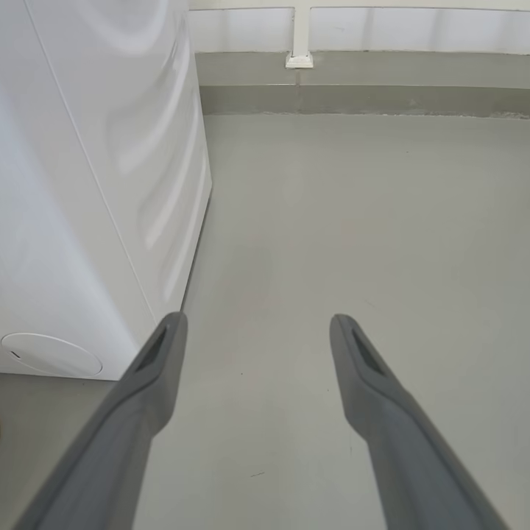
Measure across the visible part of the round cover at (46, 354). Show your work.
True size ≈ 10.6 cm
Opposite edges: (2, 339), (99, 372)
Apparent size = sqrt((99 - 2)^2 + (372 - 339)^2) = 102 px
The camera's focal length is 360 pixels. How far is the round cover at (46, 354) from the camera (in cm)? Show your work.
Distance from the camera = focal length * true size / apparent size = 360 * 10.6 / 102 = 37.4 cm
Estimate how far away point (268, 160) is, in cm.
73.8
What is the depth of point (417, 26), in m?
0.87
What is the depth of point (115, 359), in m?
0.38
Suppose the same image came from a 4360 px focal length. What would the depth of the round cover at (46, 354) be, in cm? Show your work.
Distance from the camera = focal length * true size / apparent size = 4360 * 10.6 / 102 = 453.1 cm
